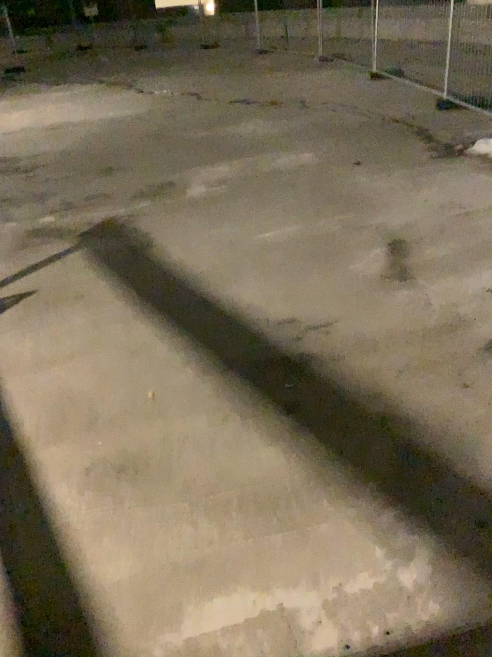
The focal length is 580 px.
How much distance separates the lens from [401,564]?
210cm

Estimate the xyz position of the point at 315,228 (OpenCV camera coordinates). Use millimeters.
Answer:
(565, -807, 4729)

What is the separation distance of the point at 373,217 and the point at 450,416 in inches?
98.8

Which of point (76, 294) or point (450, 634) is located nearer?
point (450, 634)

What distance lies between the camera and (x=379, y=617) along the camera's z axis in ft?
6.36

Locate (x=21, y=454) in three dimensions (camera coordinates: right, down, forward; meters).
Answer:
(-1.04, 0.58, 2.70)

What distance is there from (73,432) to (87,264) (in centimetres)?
192

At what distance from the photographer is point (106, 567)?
216 centimetres

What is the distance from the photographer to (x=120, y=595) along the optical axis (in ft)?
6.77

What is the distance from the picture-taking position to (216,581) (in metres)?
2.09

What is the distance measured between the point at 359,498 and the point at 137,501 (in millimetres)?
917

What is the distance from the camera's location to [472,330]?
3.32 meters

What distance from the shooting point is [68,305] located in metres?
3.87

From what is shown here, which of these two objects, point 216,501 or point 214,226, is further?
point 214,226

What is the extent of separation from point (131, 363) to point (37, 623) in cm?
150

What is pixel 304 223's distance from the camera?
485 centimetres

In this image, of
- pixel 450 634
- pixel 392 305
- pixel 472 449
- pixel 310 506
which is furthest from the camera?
pixel 392 305

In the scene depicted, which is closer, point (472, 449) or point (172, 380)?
point (472, 449)

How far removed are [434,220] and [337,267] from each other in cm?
117

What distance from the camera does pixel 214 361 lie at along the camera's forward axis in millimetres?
3235

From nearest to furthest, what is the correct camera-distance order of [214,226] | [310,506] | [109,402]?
[310,506]
[109,402]
[214,226]

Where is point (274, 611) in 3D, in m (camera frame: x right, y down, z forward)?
(0.10, 0.96, 1.98)

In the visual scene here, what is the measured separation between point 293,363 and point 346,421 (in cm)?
52
